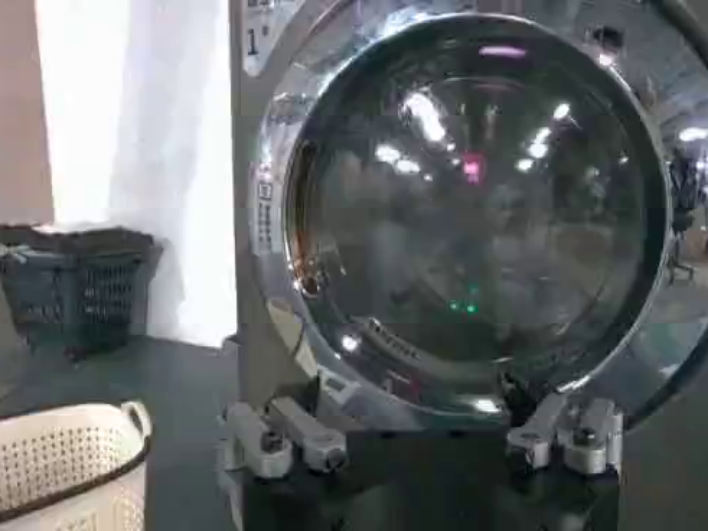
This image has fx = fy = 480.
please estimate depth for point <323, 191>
0.685 meters
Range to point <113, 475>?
0.642 meters
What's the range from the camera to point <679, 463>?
0.564 meters
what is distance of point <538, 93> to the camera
0.561 meters
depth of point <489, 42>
0.550 meters
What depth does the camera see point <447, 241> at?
0.640 meters
